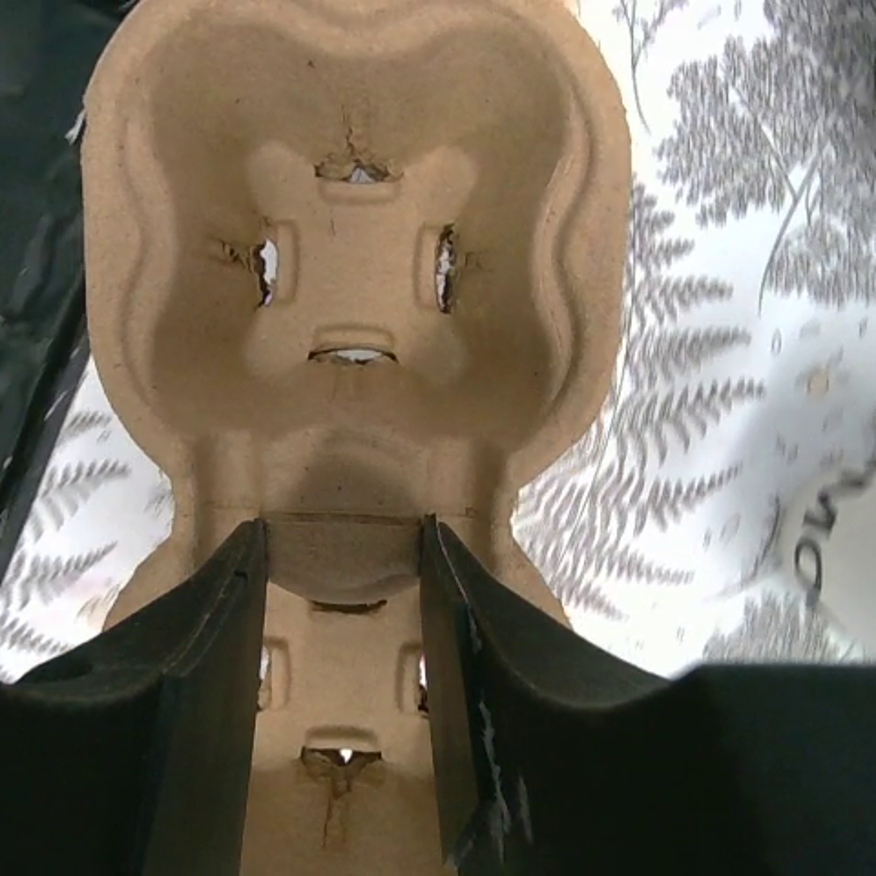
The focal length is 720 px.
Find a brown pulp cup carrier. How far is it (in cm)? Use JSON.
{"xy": [418, 159], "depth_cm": 16.7}
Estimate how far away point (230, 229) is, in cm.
16.2
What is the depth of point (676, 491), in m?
0.258
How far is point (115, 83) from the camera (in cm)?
12.8
